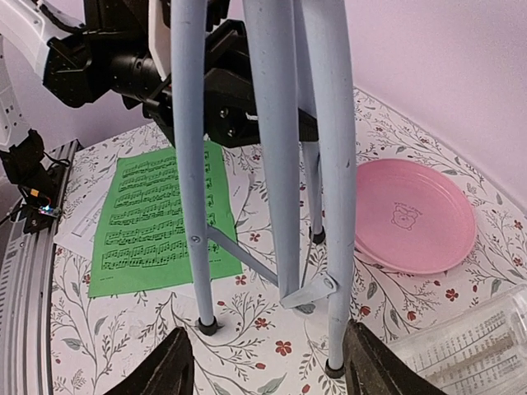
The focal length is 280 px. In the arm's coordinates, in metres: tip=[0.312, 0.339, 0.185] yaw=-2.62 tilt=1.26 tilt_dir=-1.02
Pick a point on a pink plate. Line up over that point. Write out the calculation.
Pink plate: pixel (416, 221)
Going straight down, the gripper lands at: (284, 392)
Gap right in the image: about 0.187 m
Gap up in the image: about 0.187 m
Image right, in the arm's axes = (cos(yaw), sin(yaw)) = (cos(-2.62), sin(-2.62)) = (-0.867, -0.498)
Image up, in the arm's axes = (-sin(yaw), cos(yaw)) = (0.498, -0.867)
Move = gap right * image right + gap up * image up = 0.187 * (-0.867, -0.498) + 0.187 * (0.498, -0.867) = (-0.069, -0.255) m
Target = tip + move = (0.312, 0.339) + (-0.069, -0.255) = (0.243, 0.084) m
Distance to move = sqrt((-0.069)^2 + (-0.255)^2) = 0.264 m
Already lined up (within 0.02 m)? 0.264 >= 0.02, so no
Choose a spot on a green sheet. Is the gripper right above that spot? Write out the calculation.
Green sheet: pixel (140, 248)
Going straight down, the gripper lands at: (284, 392)
Gap right in the image: about -0.185 m
Gap up in the image: about 0.176 m
Image right, in the arm's axes = (cos(yaw), sin(yaw)) = (cos(-2.62), sin(-2.62)) = (-0.867, -0.498)
Image up, in the arm's axes = (-sin(yaw), cos(yaw)) = (0.498, -0.867)
Move = gap right * image right + gap up * image up = -0.185 * (-0.867, -0.498) + 0.176 * (0.498, -0.867) = (0.248, -0.060) m
Target = tip + move = (0.312, 0.339) + (0.248, -0.060) = (0.560, 0.279) m
Distance to move = sqrt(0.248^2 + (-0.060)^2) = 0.255 m
Lined up (within 0.02 m)? 0.255 >= 0.02, so no
